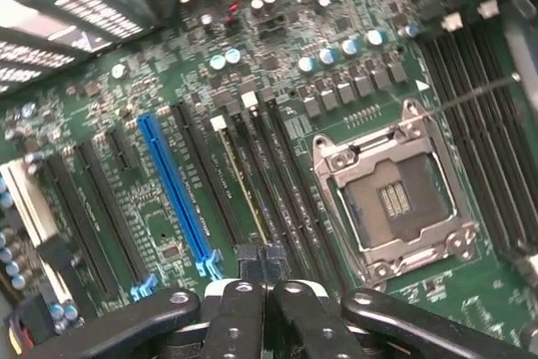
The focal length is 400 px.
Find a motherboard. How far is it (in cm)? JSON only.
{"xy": [339, 121], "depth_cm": 22.9}
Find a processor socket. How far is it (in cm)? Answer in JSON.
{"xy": [394, 195], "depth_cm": 23.1}
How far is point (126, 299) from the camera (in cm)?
24.0
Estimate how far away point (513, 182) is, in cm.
22.6
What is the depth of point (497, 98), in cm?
22.4
